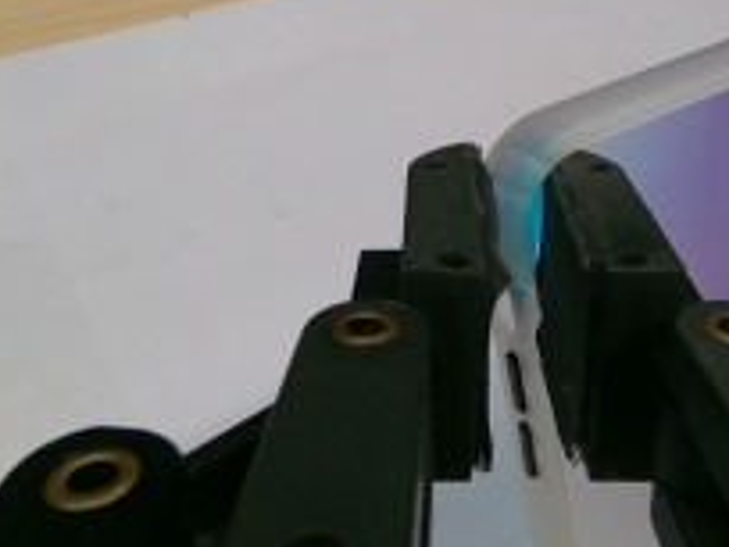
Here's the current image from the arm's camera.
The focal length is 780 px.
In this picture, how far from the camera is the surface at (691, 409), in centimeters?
7.0 centimeters.

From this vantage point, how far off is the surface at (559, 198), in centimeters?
9.3 centimeters.

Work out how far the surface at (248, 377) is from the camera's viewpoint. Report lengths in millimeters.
272 millimeters.

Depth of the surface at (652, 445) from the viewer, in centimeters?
8.4 centimeters.

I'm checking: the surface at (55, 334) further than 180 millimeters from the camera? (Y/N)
Y.

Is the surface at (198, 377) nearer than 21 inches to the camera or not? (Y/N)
Y.

